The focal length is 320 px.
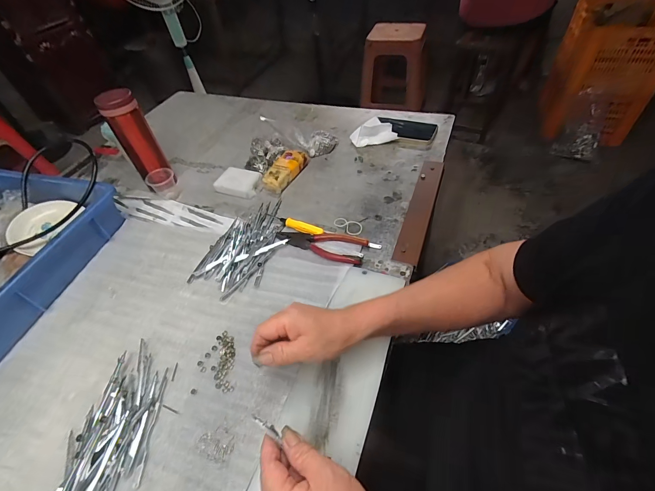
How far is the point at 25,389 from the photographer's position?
0.407 meters

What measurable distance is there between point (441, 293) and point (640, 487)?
0.208 meters

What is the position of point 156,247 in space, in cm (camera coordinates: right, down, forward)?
(-29.1, 0.3, 54.9)

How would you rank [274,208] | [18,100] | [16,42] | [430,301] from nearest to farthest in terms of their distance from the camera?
[430,301] < [274,208] < [16,42] < [18,100]

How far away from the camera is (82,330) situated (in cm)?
45.4

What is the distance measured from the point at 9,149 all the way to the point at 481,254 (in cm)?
181.4

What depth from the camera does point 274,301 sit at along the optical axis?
1.498ft

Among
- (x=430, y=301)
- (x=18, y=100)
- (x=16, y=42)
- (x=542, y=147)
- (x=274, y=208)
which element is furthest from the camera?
(x=18, y=100)

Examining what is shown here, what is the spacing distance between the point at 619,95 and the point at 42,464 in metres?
1.836

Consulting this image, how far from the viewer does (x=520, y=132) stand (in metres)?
1.459

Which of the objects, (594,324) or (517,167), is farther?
(517,167)

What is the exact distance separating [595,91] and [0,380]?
1813 millimetres

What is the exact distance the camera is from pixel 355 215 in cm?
55.7

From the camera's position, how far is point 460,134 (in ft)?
5.415

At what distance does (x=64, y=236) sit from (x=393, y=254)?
494 mm

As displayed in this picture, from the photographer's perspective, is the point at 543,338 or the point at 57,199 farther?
the point at 57,199

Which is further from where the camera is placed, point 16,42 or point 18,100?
point 18,100

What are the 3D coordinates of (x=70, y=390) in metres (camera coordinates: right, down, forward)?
(-0.320, 0.181, 0.403)

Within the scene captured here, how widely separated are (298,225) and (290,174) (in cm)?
13.7

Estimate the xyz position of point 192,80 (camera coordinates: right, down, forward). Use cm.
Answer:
(-75.0, -92.0, 179.8)

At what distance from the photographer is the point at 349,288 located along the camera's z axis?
0.448 m

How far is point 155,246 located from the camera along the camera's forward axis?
1.813 feet

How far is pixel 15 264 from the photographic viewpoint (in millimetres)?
511
